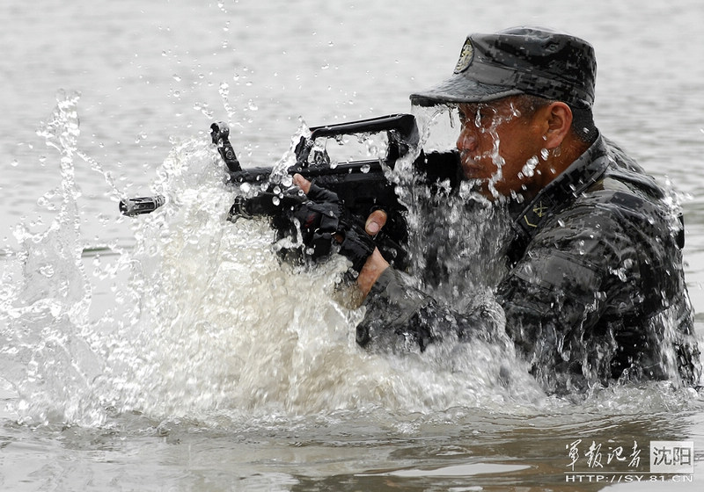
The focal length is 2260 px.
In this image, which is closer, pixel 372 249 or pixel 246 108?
pixel 372 249

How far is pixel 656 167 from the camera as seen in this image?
59.1 feet

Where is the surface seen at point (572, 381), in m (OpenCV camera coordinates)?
(0.80, 0.50, 8.23)

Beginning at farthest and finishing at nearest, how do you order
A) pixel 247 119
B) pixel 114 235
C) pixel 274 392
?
pixel 247 119, pixel 114 235, pixel 274 392

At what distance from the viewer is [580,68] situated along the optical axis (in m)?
8.19

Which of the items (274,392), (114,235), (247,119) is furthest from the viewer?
(247,119)

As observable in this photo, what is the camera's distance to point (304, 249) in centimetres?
805

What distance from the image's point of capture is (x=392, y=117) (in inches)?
343

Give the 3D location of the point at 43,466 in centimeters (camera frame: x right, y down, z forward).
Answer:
(-104, 75, 761)

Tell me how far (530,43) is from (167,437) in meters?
1.93

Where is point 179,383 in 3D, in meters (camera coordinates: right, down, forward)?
(-0.69, 0.55, 8.98)

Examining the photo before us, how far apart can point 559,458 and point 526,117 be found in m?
1.29

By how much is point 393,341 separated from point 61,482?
5.10 ft

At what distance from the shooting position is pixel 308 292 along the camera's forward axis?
8.84m

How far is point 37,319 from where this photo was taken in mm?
9664

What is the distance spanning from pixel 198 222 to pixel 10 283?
2.32 m

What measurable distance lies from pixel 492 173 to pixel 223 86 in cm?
195

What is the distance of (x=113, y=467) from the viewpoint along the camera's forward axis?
297 inches

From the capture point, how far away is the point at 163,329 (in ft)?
31.1

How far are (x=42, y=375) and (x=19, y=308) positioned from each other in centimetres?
81

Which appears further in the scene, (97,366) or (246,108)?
(246,108)

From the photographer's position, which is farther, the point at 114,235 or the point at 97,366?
the point at 114,235

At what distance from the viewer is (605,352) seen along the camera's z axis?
824cm
